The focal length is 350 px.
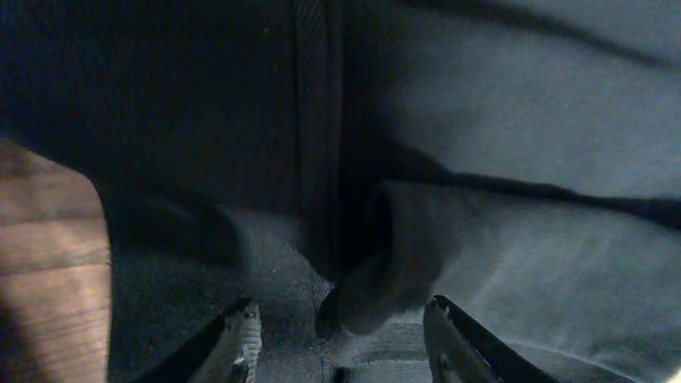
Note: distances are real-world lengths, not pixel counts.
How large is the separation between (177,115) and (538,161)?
11.7cm

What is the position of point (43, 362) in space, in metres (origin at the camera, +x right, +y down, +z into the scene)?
(-0.095, 0.054, 0.109)

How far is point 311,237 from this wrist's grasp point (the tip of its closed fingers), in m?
0.025

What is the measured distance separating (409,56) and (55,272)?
0.121m

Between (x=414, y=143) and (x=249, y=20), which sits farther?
(x=414, y=143)

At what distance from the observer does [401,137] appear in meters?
0.108

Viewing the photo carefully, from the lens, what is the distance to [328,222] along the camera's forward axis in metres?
0.108

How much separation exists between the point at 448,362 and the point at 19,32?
12.4cm

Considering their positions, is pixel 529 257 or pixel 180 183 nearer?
pixel 180 183

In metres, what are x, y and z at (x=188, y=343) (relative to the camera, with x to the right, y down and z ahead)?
(-0.030, 0.029, 0.067)

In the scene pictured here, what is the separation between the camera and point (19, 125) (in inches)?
3.36

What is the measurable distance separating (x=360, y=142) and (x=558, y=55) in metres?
0.069

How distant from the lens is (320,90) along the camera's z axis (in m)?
0.098

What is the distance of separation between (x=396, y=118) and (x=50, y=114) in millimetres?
92

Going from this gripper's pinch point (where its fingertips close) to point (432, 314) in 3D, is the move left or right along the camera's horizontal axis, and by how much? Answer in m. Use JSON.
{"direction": "right", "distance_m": 0.024}

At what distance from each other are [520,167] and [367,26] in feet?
0.232

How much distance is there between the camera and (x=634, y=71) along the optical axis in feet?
0.378

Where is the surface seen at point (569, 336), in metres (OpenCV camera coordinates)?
(0.085, 0.055, 0.129)

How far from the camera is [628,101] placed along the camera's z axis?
118mm

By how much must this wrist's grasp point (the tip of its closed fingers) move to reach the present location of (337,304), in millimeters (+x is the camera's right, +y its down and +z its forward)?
(-1, 2, 15)

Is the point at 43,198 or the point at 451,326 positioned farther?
the point at 43,198

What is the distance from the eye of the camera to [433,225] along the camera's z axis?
10.5cm

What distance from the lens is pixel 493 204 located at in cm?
11.3

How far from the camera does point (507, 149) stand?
116 millimetres

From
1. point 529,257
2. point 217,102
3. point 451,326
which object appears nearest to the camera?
point 451,326

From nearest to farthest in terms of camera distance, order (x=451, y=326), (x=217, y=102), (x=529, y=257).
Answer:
(x=451, y=326), (x=217, y=102), (x=529, y=257)

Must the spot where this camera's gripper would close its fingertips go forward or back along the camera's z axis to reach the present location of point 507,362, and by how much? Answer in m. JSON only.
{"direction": "back", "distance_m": 0.036}
